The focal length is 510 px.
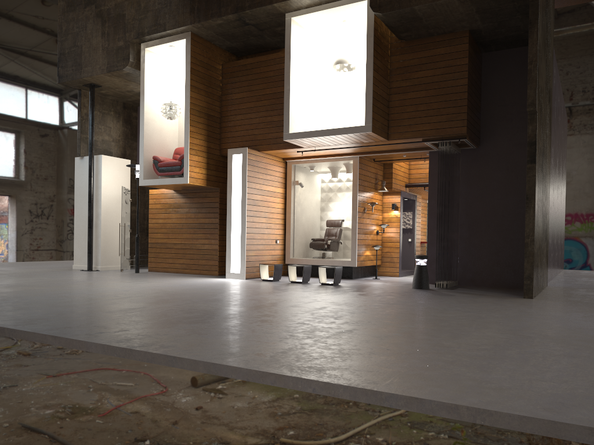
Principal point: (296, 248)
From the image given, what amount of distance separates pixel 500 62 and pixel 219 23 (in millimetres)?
6184

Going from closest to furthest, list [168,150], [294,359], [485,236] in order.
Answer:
[294,359]
[485,236]
[168,150]

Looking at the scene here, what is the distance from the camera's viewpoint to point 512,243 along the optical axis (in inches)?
428

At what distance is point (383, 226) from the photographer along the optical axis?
1350cm

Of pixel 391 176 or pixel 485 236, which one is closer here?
pixel 485 236

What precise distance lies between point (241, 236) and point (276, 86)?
3.63m

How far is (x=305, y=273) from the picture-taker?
11204mm

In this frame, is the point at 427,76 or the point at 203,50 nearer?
the point at 427,76

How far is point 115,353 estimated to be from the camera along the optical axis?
4404 millimetres

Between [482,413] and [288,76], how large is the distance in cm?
926

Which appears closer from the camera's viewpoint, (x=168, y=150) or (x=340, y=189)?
(x=168, y=150)

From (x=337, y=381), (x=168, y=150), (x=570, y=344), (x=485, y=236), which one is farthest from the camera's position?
(x=168, y=150)

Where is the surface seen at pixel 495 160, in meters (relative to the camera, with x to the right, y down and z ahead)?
(4.25, -1.88, 11.03)

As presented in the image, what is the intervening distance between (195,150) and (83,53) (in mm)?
4395

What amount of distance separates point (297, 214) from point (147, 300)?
21.9ft

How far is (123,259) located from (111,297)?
21.0 feet

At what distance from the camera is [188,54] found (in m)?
11.9

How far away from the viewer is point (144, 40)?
492 inches

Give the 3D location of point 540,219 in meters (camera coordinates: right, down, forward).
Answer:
(4.67, -0.54, 9.83)

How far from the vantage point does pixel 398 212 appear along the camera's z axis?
1374cm

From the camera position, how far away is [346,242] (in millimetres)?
14450

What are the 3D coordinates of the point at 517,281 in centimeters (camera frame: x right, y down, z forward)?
(465, 70, 1081)

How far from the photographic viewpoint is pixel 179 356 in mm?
4074
